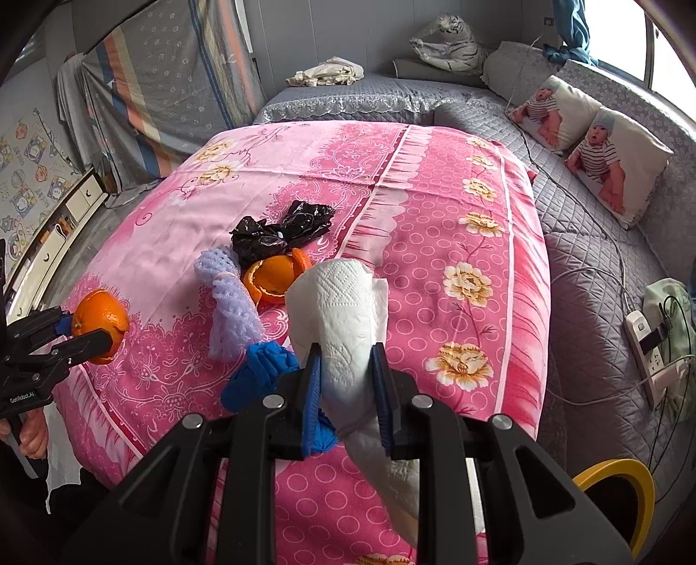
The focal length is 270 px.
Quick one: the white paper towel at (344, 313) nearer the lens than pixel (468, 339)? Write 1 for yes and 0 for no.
1

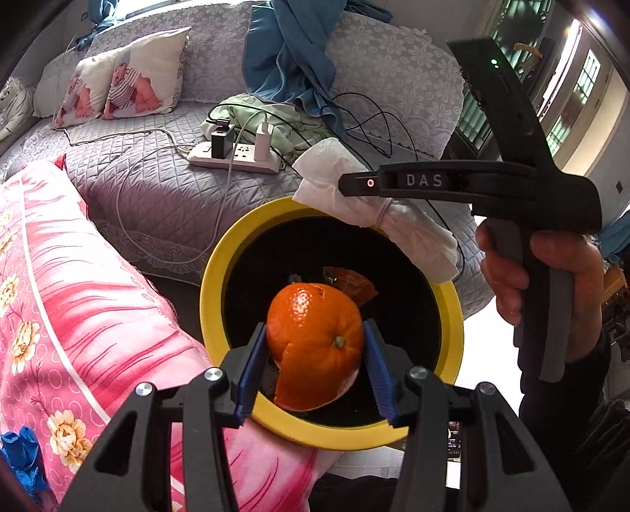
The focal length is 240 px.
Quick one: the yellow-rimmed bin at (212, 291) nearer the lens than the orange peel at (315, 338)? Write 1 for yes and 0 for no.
0

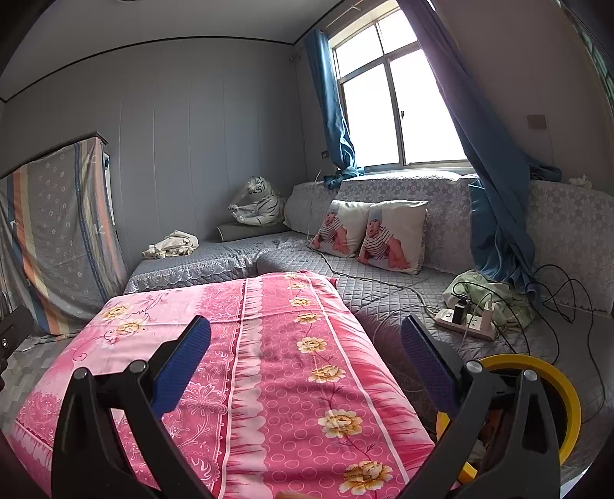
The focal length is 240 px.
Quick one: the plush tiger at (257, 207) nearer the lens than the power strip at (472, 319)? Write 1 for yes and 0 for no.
0

